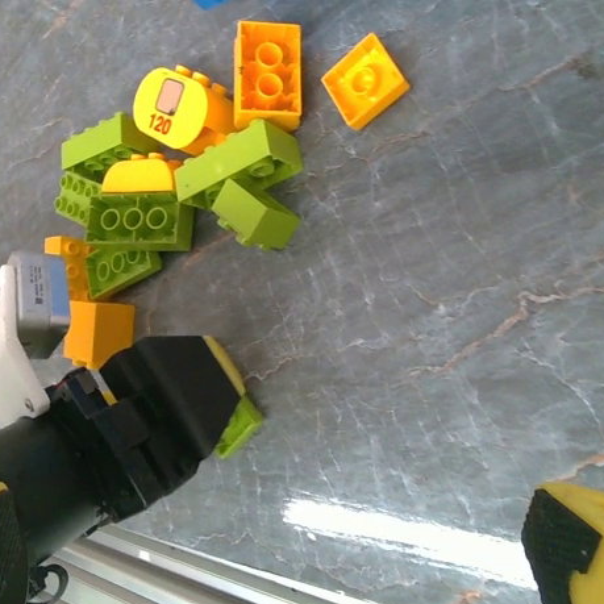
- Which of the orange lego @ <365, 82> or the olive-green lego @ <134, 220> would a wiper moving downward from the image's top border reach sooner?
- The orange lego.
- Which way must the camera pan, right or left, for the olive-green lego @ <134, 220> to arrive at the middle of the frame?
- Left.
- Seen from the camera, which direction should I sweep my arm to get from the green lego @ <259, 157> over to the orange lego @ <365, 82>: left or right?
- Right.
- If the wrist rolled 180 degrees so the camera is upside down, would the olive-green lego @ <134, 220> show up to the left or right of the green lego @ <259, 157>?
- Right.
